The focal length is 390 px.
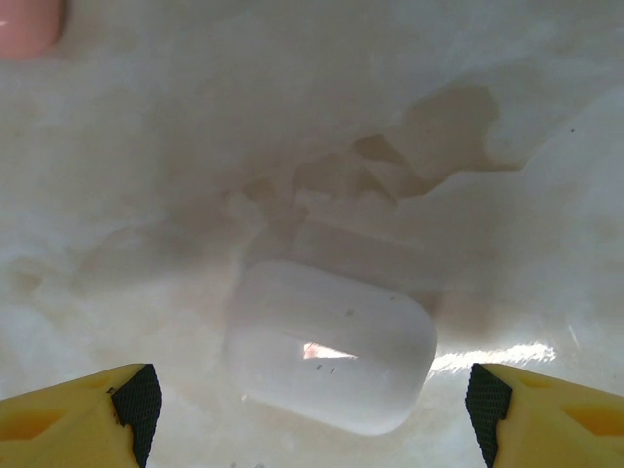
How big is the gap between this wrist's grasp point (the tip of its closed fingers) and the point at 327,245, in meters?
0.04

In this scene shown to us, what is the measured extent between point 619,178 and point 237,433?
0.14m

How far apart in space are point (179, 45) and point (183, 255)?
6.5cm

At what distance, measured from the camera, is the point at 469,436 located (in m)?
0.12

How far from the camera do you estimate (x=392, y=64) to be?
0.345ft

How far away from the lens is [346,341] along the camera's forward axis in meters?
0.12

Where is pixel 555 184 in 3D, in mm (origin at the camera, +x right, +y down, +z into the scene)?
(67, -15, 105)

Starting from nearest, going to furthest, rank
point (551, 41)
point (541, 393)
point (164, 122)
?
point (541, 393) < point (551, 41) < point (164, 122)

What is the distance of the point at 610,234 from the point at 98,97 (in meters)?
0.16

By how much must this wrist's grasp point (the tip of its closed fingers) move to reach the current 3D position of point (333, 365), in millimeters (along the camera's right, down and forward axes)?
(6, 5, 29)

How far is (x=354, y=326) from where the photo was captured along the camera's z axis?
12.3 centimetres

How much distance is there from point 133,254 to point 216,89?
0.204ft

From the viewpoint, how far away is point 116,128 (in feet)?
0.40

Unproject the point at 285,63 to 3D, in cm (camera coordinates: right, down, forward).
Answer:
(-0.8, -5.0, 11.0)

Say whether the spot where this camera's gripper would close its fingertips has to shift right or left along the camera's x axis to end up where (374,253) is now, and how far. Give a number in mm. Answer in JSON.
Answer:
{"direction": "right", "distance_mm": 18}

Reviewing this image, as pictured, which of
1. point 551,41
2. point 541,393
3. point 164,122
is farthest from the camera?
point 164,122

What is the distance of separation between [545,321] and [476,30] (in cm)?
8.4

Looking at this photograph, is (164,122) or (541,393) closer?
(541,393)

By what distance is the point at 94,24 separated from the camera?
11.6cm

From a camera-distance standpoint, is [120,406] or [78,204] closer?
[120,406]

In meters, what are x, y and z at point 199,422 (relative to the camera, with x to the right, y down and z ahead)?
(-0.042, 0.068, 0.141)

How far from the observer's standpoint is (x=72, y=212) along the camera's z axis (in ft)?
0.43

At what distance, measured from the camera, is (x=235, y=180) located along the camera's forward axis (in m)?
0.12

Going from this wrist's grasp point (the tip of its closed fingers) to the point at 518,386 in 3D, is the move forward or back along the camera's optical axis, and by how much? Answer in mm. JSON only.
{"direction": "back", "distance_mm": 18}

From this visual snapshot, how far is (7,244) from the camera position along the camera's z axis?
0.454ft

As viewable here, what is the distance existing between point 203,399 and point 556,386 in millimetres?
112
